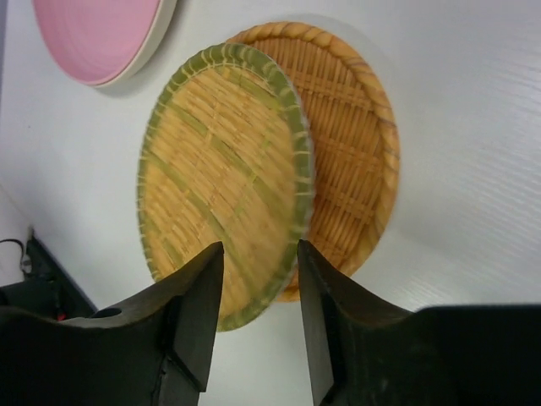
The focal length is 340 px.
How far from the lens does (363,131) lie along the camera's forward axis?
0.177 metres

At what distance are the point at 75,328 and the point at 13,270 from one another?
62.4 centimetres

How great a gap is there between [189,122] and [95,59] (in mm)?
175

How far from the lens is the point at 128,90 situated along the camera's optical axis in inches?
12.71

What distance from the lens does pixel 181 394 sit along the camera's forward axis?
8.0cm

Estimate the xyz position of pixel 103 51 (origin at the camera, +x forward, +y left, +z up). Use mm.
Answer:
(323, 165, 151)

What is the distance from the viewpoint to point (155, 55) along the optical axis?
0.294 m

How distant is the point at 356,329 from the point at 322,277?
0.049 metres

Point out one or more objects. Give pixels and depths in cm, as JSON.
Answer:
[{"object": "green-rimmed yellow woven plate", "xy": [221, 169], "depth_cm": 21.7}, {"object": "orange woven plate", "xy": [359, 135], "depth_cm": 17.9}]

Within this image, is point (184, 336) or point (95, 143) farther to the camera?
point (95, 143)

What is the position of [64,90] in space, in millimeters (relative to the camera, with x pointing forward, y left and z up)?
(395, 248, 138)

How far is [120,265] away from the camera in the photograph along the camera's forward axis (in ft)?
1.172

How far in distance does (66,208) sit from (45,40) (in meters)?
0.193

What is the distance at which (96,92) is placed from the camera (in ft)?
1.168

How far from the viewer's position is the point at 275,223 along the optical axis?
18.8 cm

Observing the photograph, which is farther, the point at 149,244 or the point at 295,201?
the point at 149,244

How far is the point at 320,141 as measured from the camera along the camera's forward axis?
194 millimetres

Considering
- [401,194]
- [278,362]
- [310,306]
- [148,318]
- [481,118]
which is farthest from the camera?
[278,362]
